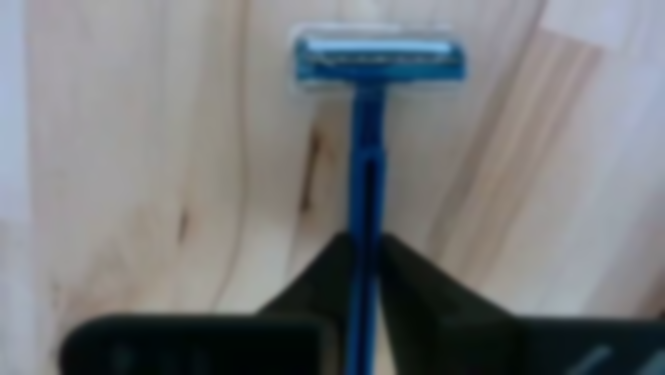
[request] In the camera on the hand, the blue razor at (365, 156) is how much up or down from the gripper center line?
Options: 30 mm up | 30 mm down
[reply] 30 mm up
